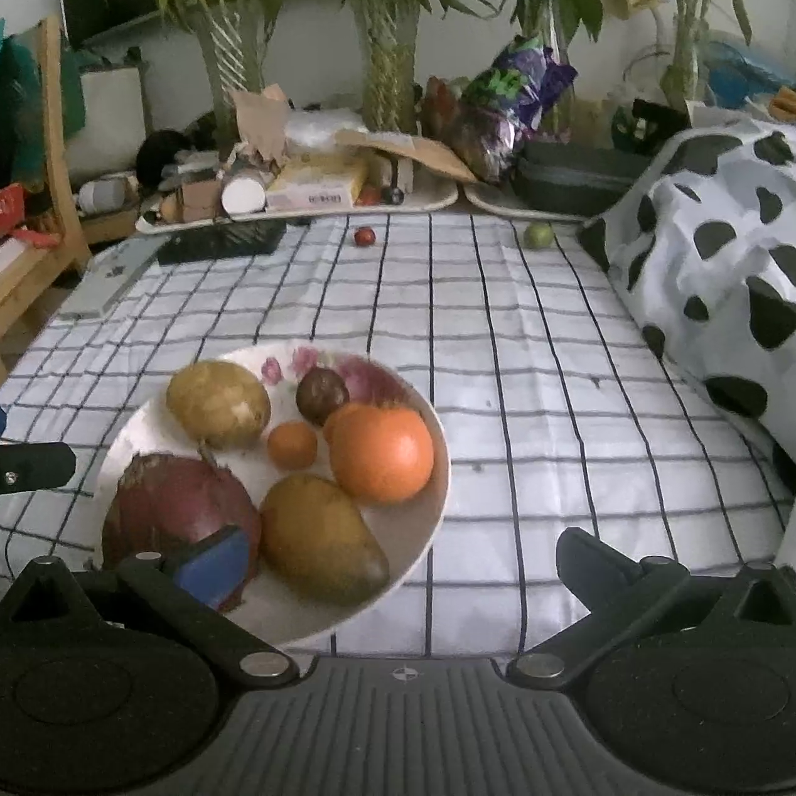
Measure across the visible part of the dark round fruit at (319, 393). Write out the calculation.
Actual size ≈ 3.3 cm
Opposite edges: (300, 413), (339, 375)
Size in the image = √((339 − 300)² + (413 − 375)²) = 54 px
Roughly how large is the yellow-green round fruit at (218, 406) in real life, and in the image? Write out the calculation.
Actual size ≈ 5.1 cm
Opposite edges: (218, 360), (218, 451)
Size in the image = 451 − 360 = 91 px
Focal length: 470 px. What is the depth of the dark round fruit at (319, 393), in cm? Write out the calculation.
Distance = focal length × actual size ÷ size in the image = 470 × 3.3 ÷ 54 = 28.7 cm
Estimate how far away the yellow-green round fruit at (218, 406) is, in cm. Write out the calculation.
Distance = focal length × actual size ÷ size in the image = 470 × 5.1 ÷ 91 = 26.3 cm
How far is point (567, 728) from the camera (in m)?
0.043
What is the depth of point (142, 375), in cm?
33.5
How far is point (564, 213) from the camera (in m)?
0.470
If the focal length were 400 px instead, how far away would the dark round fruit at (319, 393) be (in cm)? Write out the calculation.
Distance = focal length × actual size ÷ size in the image = 400 × 3.3 ÷ 54 = 24.4 cm
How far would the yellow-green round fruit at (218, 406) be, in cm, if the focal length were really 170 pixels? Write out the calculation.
Distance = focal length × actual size ÷ size in the image = 170 × 5.1 ÷ 91 = 9.5 cm
